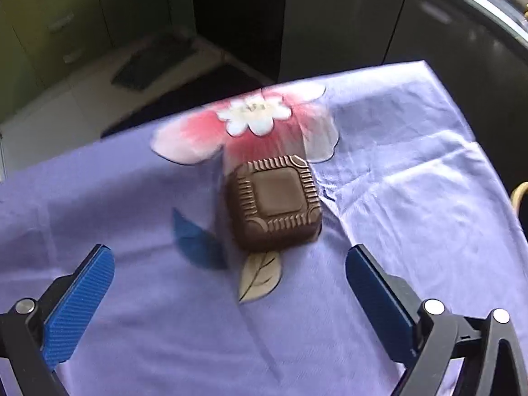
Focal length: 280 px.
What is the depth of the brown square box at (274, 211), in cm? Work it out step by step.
True span ≈ 6.6 cm
Edges: (263, 159), (283, 247)
Span in the image = √((283 − 263)² + (247 − 159)²) = 90 px
Depth = focal length × true span / span in the image = 280 × 6.6 / 90 = 20.5 cm
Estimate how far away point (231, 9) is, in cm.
109.2
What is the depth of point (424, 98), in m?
0.263
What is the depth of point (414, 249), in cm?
19.1
